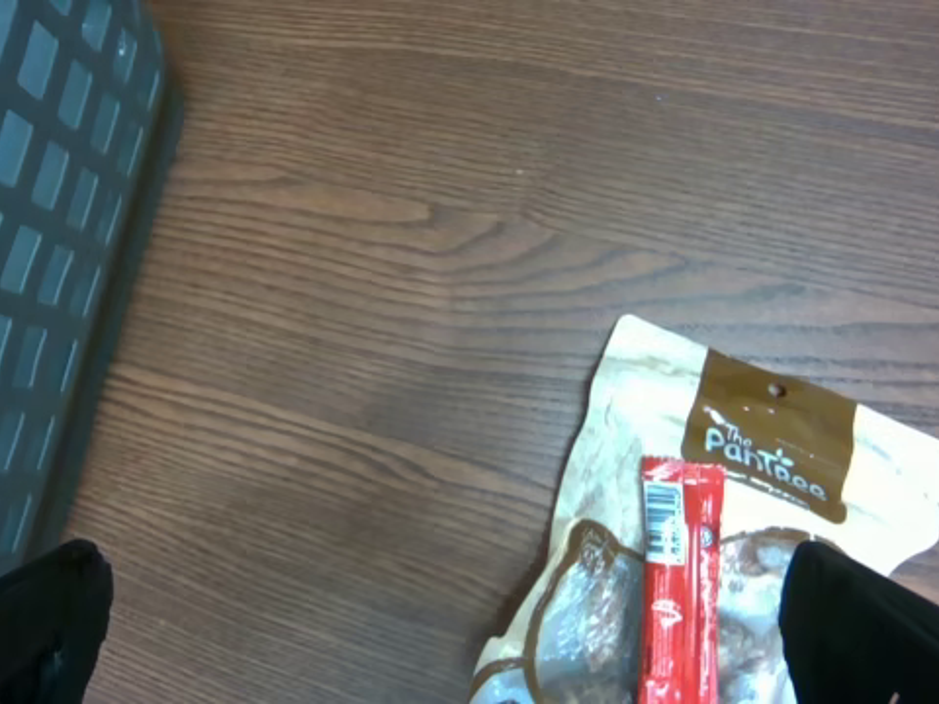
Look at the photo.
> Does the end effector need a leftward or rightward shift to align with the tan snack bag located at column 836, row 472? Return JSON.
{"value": "right"}
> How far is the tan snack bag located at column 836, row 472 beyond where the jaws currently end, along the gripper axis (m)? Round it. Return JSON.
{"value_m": 0.15}
